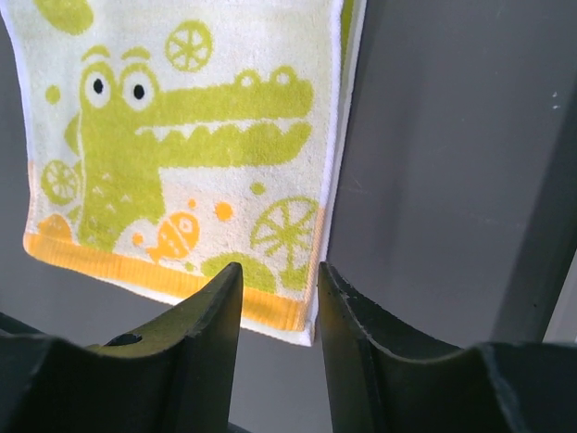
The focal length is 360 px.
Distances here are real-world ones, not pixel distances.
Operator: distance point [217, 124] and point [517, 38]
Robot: 158 millimeters.
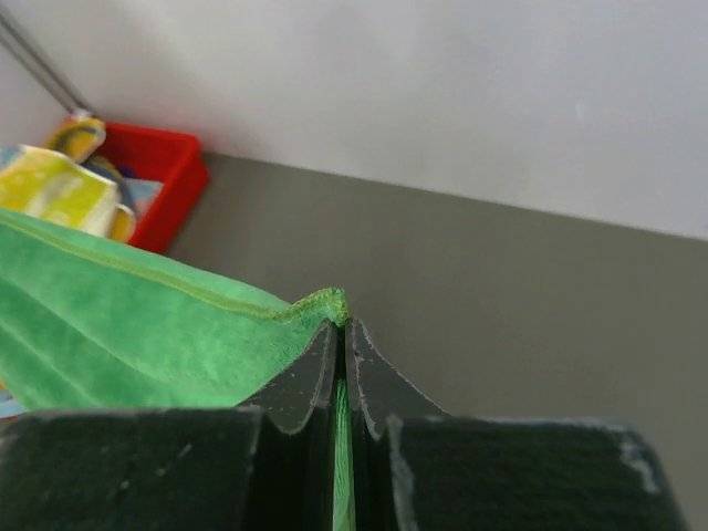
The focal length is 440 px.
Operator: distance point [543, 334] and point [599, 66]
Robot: 275 millimeters.
